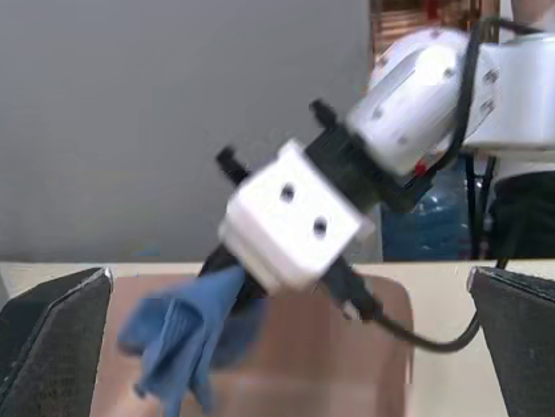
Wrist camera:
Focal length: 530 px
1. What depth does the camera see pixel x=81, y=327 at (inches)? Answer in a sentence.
The distance between the lens and pixel x=81, y=327 is 3.2 inches.
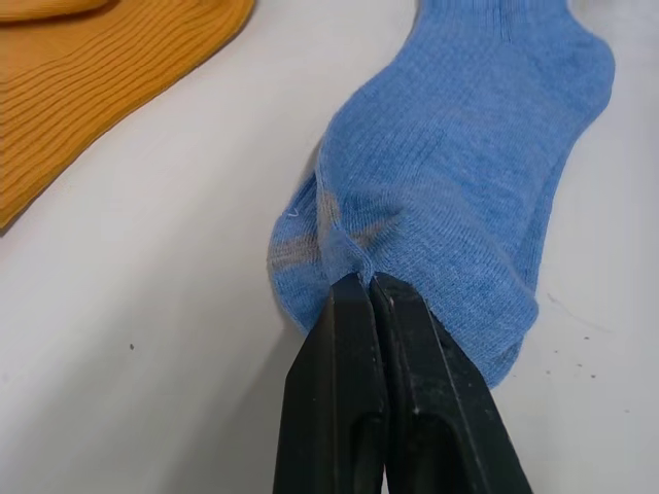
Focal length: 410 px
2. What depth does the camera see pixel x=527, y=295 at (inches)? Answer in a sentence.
The distance between the lens and pixel x=527, y=295 is 4.5 inches.
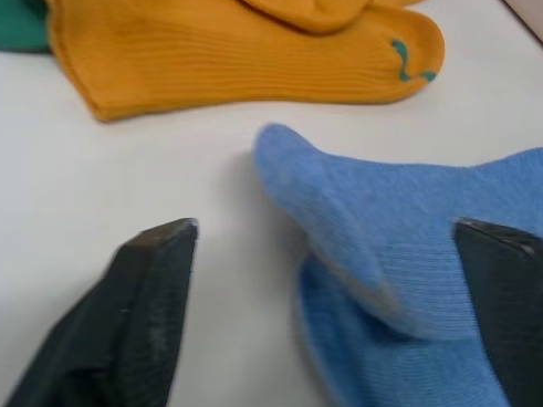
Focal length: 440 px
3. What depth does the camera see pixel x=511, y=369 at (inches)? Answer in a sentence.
The distance between the lens and pixel x=511, y=369 is 3.0 inches.
